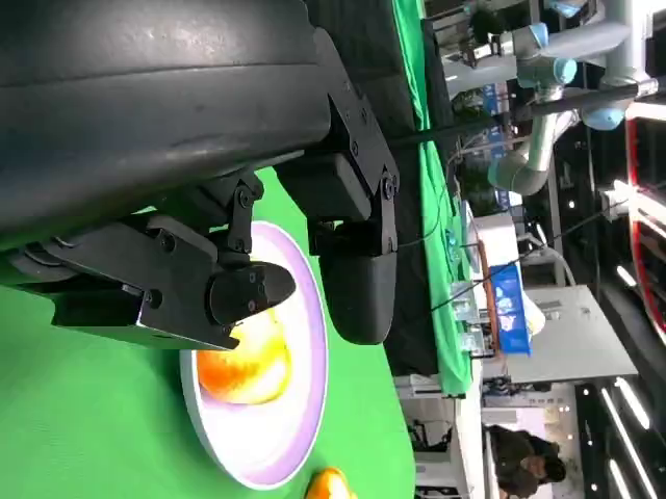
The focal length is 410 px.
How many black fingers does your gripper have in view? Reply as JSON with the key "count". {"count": 2}
Does pixel x=379, y=372 appear deeper in the image than the plate at pixel x=273, y=447? Reply YES or NO. YES
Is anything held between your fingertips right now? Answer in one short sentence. No, your fingertips are apart with nothing held between them.
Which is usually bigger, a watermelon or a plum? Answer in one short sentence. A watermelon is usually much bigger than a plum.
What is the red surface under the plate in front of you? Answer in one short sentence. The surface under the plate is green, not red.
Estimate how far the plate at pixel x=273, y=447 lies from pixel x=443, y=362 in the physical scene. 75.8 cm
